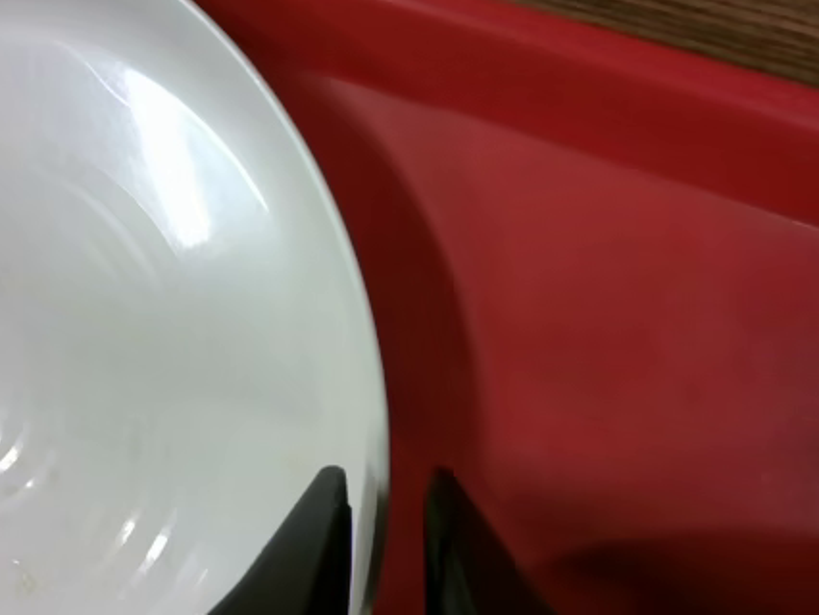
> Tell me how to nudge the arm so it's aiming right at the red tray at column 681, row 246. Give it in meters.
Right: 0.050 metres and up: 0.031 metres
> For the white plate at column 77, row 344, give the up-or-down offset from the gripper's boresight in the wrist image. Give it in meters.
Up: 0.009 metres
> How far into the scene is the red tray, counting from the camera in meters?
0.105 metres
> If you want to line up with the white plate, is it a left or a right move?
Left
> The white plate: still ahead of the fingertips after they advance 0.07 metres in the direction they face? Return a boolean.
False
